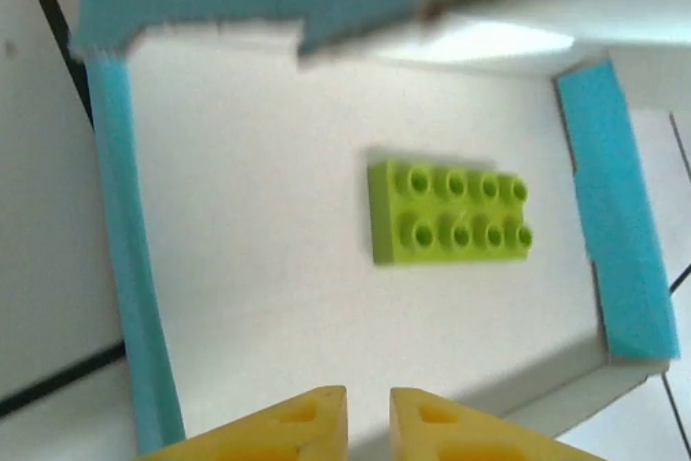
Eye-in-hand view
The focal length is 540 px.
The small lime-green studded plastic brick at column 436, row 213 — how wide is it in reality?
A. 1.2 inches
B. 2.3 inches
A.
